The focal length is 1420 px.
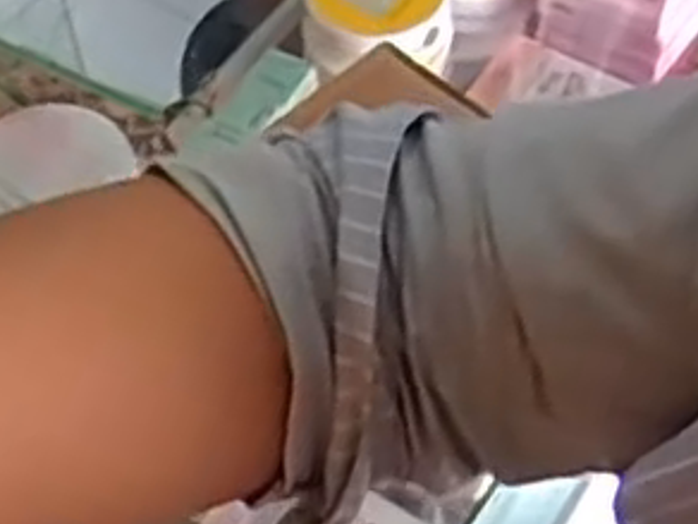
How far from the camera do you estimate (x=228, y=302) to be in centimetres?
31.6

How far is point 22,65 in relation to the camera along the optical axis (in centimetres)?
192.9

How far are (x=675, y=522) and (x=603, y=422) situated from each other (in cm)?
2.9

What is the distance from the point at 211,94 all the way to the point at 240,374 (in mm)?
568

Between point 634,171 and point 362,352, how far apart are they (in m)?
0.073

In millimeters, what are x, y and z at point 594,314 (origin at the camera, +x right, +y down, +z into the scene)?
(54, 11, 313)

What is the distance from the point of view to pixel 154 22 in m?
2.031

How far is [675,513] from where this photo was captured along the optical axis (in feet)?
1.027

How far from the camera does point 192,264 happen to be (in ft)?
1.043

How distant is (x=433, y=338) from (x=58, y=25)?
71.72 inches

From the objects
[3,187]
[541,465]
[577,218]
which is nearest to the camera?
[577,218]

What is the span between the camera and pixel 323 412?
0.336 meters

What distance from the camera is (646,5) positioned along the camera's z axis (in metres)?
0.748

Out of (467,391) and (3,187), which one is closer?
(467,391)

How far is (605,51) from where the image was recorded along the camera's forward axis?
2.566 ft

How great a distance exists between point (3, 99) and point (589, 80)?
127.8 centimetres

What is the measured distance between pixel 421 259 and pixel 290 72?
44.0 cm

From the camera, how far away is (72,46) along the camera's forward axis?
6.802ft

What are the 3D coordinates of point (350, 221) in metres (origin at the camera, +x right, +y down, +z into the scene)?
(0.000, -0.009, 0.324)

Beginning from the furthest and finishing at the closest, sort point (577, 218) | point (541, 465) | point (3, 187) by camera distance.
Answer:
point (3, 187)
point (541, 465)
point (577, 218)

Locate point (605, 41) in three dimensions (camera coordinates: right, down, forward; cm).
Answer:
(14.0, -12.0, 77.6)

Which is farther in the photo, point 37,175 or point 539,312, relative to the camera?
point 37,175

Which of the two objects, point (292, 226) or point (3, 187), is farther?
point (3, 187)
